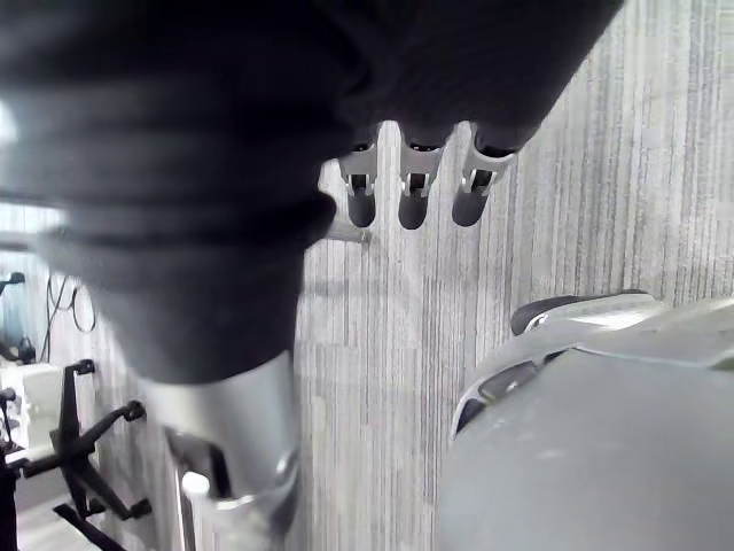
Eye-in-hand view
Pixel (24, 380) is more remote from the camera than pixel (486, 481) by 37 in.
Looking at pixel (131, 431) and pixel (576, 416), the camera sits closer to pixel (576, 416).
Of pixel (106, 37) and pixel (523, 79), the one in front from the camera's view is pixel (106, 37).
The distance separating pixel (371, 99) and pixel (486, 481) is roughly 5 in.
